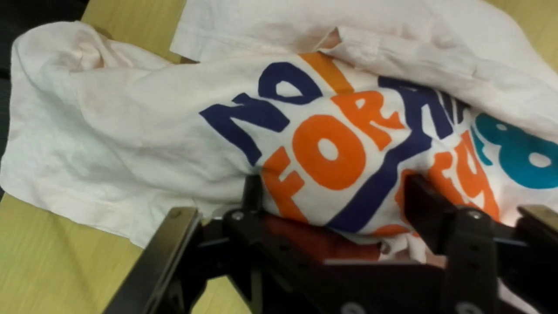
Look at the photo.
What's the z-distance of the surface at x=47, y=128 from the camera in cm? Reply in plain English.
It's 23.1 centimeters away.
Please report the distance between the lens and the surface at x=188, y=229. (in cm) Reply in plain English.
It's about 10.5 centimeters away.
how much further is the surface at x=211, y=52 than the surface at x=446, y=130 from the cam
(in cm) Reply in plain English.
Around 6.2 centimeters, I think.
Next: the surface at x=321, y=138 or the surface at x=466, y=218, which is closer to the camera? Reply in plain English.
the surface at x=466, y=218
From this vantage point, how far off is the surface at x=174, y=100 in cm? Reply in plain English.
Estimated at 17.8 centimeters.
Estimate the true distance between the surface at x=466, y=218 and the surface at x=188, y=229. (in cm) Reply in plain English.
Roughly 9.4 centimeters.
